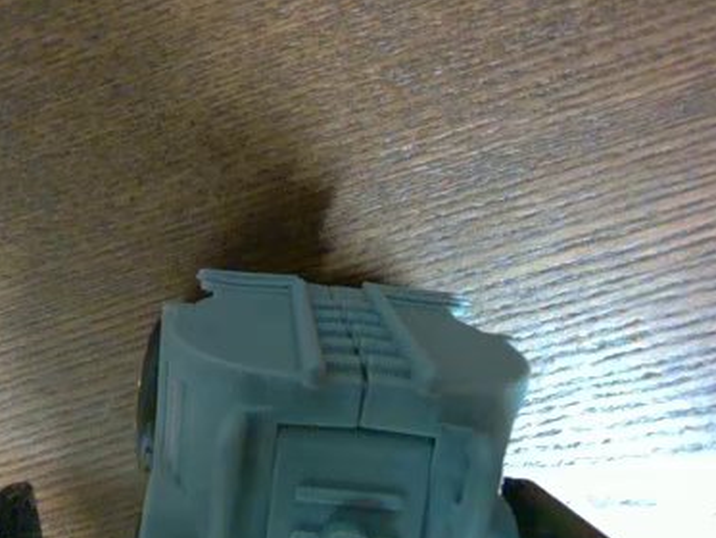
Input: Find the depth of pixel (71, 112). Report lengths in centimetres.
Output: It's roughly 11.8 cm from the lens.
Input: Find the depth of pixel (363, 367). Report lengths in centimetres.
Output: It's roughly 7.5 cm from the lens.
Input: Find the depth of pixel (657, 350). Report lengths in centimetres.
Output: It's roughly 14.9 cm from the lens.
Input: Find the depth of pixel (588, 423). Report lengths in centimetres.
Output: It's roughly 15.1 cm from the lens.
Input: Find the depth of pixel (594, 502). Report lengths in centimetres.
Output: It's roughly 15.6 cm from the lens.
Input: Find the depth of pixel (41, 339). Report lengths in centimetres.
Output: It's roughly 12.7 cm from the lens.
